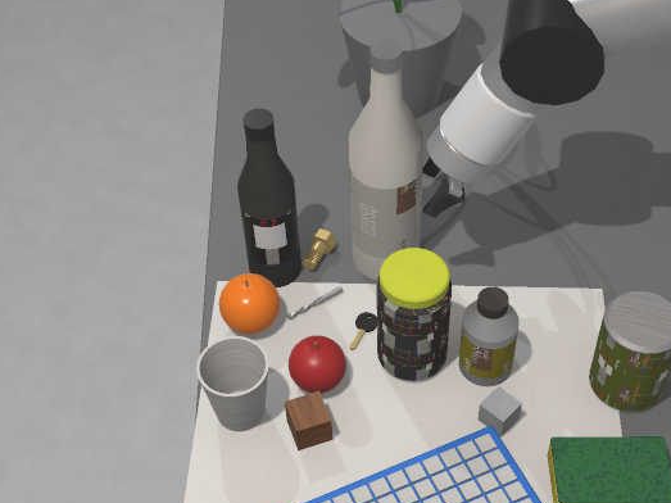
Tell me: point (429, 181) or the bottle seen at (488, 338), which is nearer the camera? bottle seen at (488, 338)
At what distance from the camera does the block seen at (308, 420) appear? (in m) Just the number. 1.098
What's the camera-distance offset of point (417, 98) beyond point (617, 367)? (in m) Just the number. 0.299
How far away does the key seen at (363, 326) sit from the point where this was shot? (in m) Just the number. 1.210
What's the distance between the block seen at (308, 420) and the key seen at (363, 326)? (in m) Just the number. 0.151
